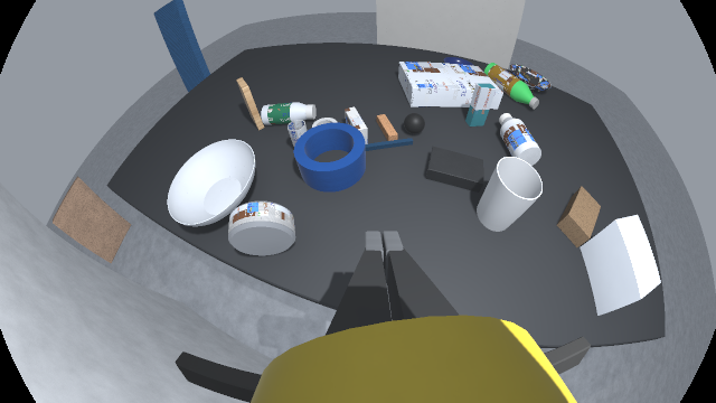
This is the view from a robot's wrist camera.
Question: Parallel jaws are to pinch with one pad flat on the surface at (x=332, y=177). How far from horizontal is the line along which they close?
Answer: about 0 degrees

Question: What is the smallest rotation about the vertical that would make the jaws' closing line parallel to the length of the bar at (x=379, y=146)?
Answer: about 11 degrees

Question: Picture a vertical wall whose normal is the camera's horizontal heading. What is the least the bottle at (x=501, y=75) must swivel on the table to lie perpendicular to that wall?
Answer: about 18 degrees

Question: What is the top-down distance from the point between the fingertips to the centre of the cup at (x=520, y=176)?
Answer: about 212 millimeters

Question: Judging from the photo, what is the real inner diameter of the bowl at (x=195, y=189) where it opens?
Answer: about 171 millimeters

